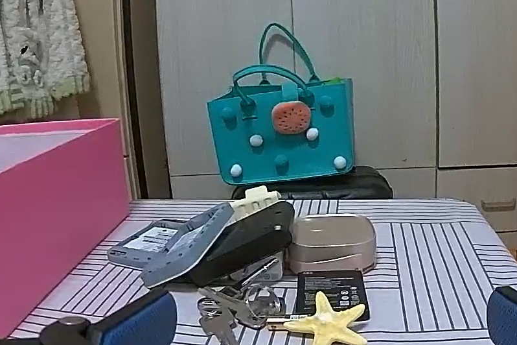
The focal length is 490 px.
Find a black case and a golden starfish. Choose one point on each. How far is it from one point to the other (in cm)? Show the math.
Black case: pixel (363, 183), depth ≈ 108.1 cm
Golden starfish: pixel (327, 324), depth ≈ 29.1 cm
Difference in the image plane ≈ 11.9 cm
Depth difference = 108.1 - 29.1 = 79.0 cm
Straight-line distance = √(difference in the image plane² + depth difference²) = √(11.9² + 79.0²) = 79.9 cm
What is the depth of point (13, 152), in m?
0.52
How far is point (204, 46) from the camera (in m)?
1.17
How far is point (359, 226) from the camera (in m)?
0.41
